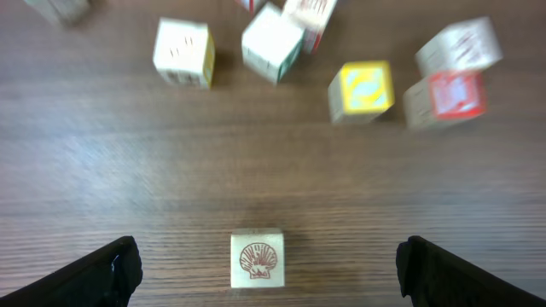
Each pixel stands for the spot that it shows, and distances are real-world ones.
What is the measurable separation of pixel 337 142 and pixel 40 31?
9.04 inches

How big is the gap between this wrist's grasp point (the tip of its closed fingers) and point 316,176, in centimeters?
10.5

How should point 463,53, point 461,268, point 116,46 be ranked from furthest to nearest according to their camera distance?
point 116,46, point 463,53, point 461,268

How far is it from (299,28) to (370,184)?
11.5 cm

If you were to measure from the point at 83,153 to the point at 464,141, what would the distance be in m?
0.27

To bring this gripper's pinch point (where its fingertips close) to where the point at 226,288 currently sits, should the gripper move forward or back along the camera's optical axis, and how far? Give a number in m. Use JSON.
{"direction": "forward", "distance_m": 0.085}

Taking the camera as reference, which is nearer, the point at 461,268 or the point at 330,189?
the point at 461,268

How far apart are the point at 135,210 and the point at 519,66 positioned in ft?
1.00

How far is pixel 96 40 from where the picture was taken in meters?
0.20

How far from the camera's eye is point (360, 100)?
17.0 centimetres

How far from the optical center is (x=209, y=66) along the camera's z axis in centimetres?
18.7

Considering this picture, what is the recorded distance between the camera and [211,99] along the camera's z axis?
0.20m

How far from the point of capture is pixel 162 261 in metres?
0.18

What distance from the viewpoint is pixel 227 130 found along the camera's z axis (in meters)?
0.20

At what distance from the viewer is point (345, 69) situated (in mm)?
172

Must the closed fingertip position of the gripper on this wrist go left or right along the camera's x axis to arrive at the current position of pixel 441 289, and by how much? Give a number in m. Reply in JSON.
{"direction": "right", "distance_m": 0.048}

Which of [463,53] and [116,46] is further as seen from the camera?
[116,46]

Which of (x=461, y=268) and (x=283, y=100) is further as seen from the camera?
(x=283, y=100)

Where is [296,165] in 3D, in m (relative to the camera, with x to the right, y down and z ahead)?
(0.016, 0.008, 0.194)

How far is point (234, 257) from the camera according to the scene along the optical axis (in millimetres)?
155

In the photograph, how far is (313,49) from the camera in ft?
0.66

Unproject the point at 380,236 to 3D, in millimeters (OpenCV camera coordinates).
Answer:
(74, 57, 190)

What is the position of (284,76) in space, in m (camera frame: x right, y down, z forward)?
(0.008, -0.057, 0.202)

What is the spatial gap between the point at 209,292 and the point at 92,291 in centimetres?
12.0

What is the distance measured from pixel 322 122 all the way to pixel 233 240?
0.10m

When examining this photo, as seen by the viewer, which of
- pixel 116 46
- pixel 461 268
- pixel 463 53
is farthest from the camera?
pixel 116 46

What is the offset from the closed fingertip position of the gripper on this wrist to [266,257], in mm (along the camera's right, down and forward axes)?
(-3, 25, 60)
